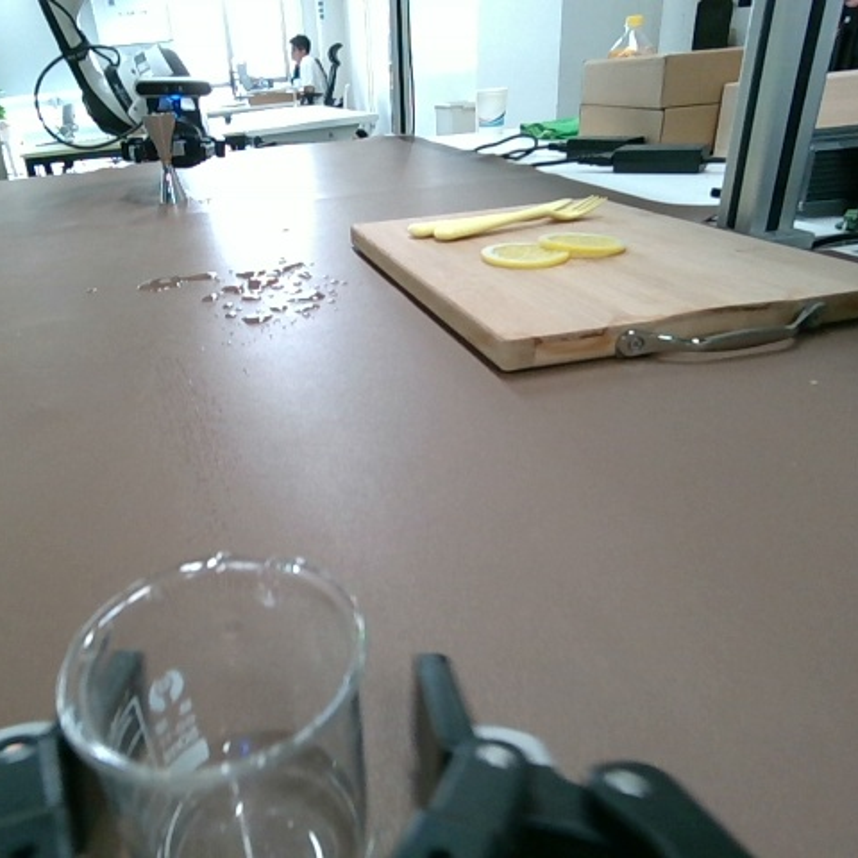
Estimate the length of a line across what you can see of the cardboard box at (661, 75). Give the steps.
True size ~ 7.1 cm
Edges: (660, 56), (664, 108)
Apparent size = sqrt((664 - 660)**2 + (108 - 56)**2) = 52 px
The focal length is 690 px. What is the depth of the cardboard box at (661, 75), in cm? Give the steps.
Depth = focal length * true size / apparent size = 690 * 7.1 / 52 = 94.2 cm
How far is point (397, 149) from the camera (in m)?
1.338
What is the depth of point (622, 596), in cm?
19.6
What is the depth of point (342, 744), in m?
0.141
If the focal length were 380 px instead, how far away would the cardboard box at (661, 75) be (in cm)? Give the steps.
Depth = focal length * true size / apparent size = 380 * 7.1 / 52 = 51.9 cm
